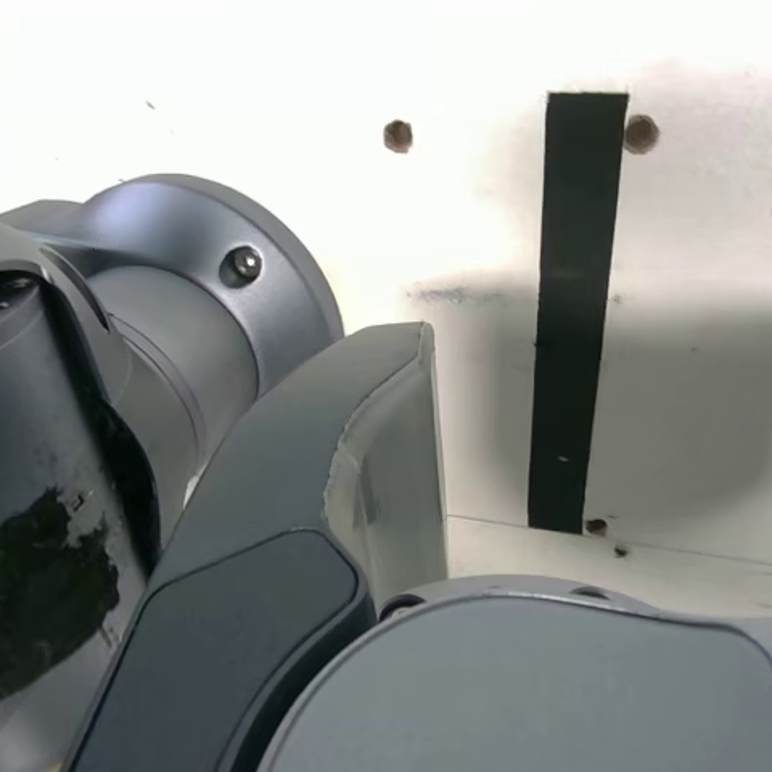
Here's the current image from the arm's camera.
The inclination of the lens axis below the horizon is 54°.
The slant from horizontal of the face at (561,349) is 0°.
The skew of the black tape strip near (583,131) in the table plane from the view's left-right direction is 85°.
